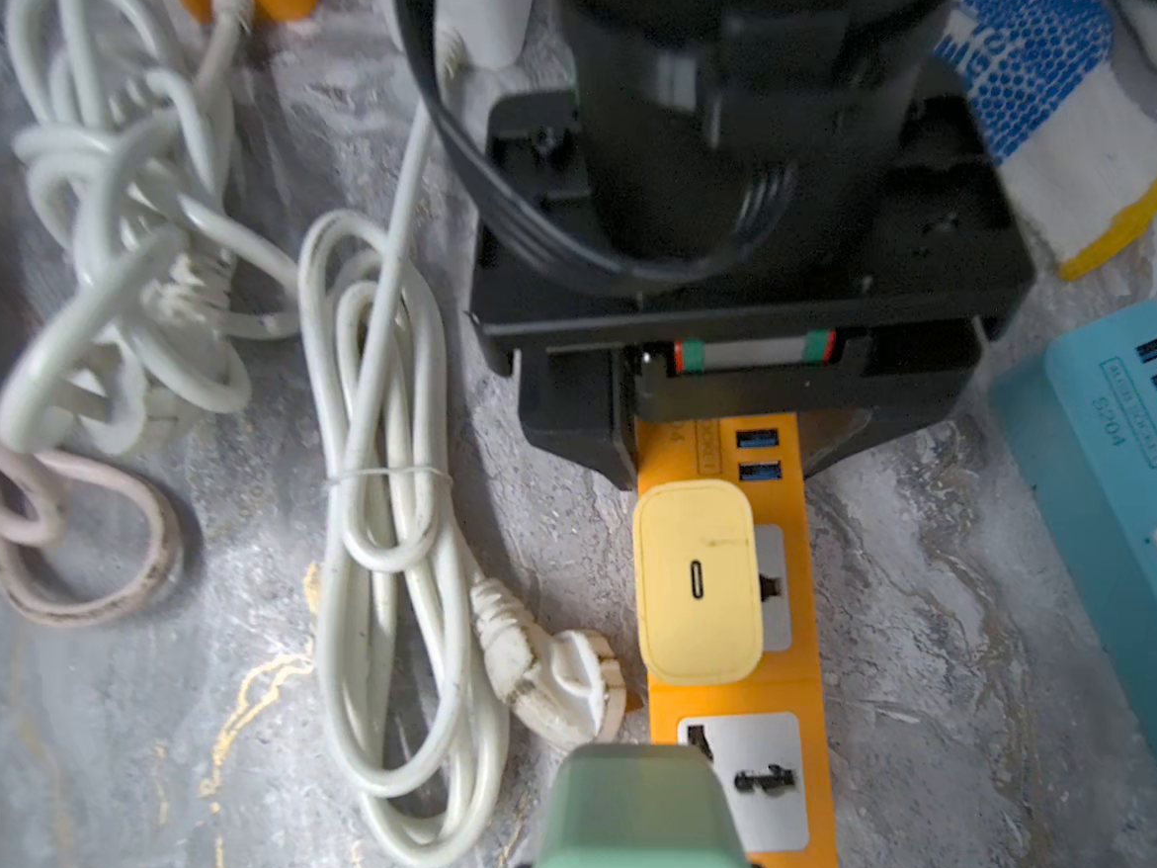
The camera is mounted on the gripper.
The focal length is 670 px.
How wide must the gripper open to fit around the yellow plug @ (697, 566)? Give it in centimeters. Leave out the unit. 2.7
Using depth, how far is the orange power strip @ (756, 723) from the yellow plug @ (697, 566)? Give it in centimeters. Leave out the unit. 5.8
